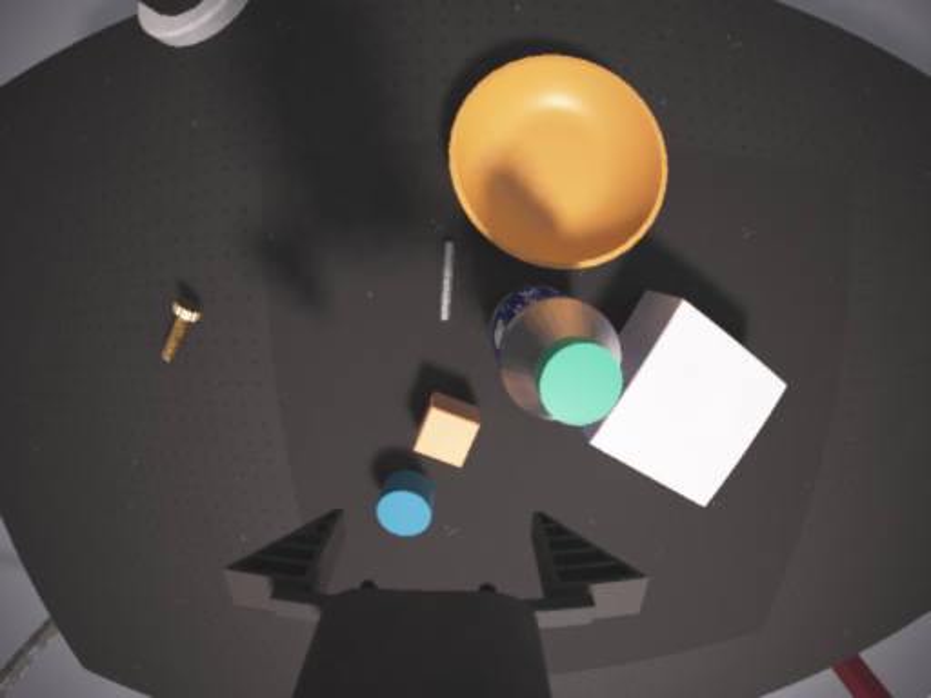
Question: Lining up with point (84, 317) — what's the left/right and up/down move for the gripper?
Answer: 27.4cm left, 7.4cm up

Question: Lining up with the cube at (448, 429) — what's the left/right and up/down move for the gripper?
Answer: 0.2cm right, 1.0cm up

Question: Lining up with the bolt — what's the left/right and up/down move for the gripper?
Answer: 15.7cm left, 7.5cm up

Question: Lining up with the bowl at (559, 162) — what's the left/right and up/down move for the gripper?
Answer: 6.4cm right, 15.6cm up

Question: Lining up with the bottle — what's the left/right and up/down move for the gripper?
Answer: 4.2cm right, 7.1cm up

